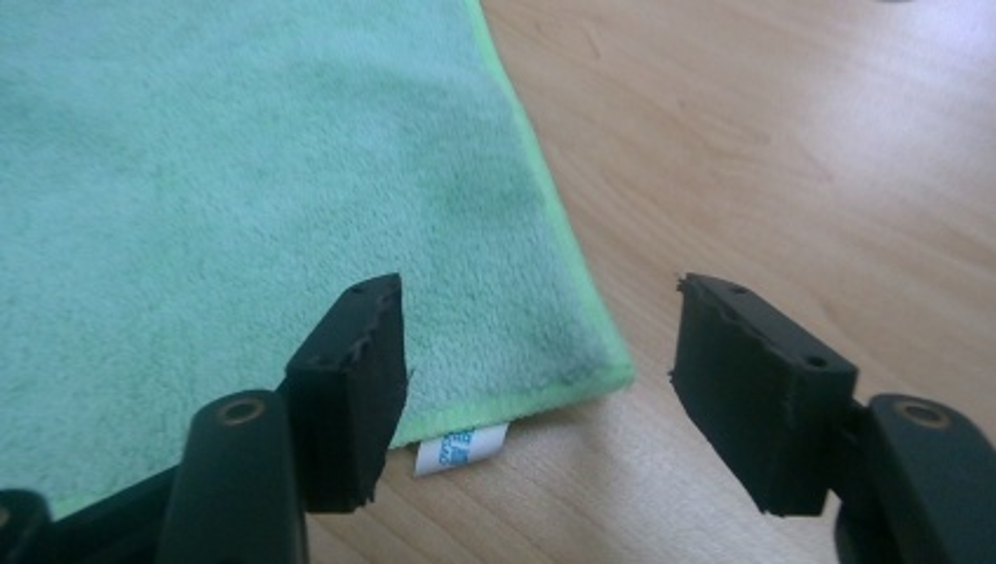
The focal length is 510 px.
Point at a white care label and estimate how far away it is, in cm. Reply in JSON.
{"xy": [470, 445], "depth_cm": 14.3}
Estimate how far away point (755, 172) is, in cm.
18.5
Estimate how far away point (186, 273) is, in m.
0.163
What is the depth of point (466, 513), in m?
0.136
